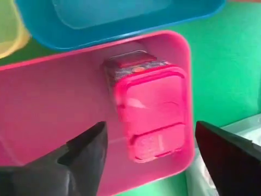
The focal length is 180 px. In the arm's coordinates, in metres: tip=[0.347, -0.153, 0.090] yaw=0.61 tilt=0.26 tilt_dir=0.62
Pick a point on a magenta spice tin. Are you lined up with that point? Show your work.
Magenta spice tin: at (149, 109)
Going straight down, the gripper lands at: (153, 127)
Gap right in the image ≈ -0.004 m
Gap up in the image ≈ 0.012 m
Image right, in the arm's axes = (cos(yaw), sin(yaw)) = (cos(0.61), sin(0.61)) = (0.820, 0.573)
Image up, in the arm's axes = (-sin(yaw), cos(yaw)) = (-0.573, 0.820)
Move = gap right × image right + gap up × image up = -0.004 × (0.820, 0.573) + 0.012 × (-0.573, 0.820) = (-0.010, 0.008) m
New position = tip + move = (0.347, -0.153) + (-0.010, 0.008) = (0.337, -0.145) m
Length of the move = √((-0.010)² + 0.008²) = 0.013 m
Lined up (within 0.02 m)? 0.013 < 0.02, so yes
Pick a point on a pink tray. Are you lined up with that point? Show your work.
Pink tray: at (43, 115)
Going straight down, the gripper lands at: (153, 127)
Gap right in the image ≈ -0.085 m
Gap up in the image ≈ -0.021 m, ignoring height (the point only appears above the landing spot because of the viewpoint)
Image right, in the arm's axes = (cos(yaw), sin(yaw)) = (cos(0.61), sin(0.61)) = (0.820, 0.573)
Image up, in the arm's axes = (-sin(yaw), cos(yaw)) = (-0.573, 0.820)
Move = gap right × image right + gap up × image up = -0.085 × (0.820, 0.573) + (-0.021) × (-0.573, 0.820) = (-0.058, -0.066) m
New position = tip + move = (0.347, -0.153) + (-0.058, -0.066) = (0.289, -0.219) m
Length of the move = √((-0.058)² + (-0.066)²) = 0.088 m
Lined up (within 0.02 m)? 0.088 ≥ 0.02, so no
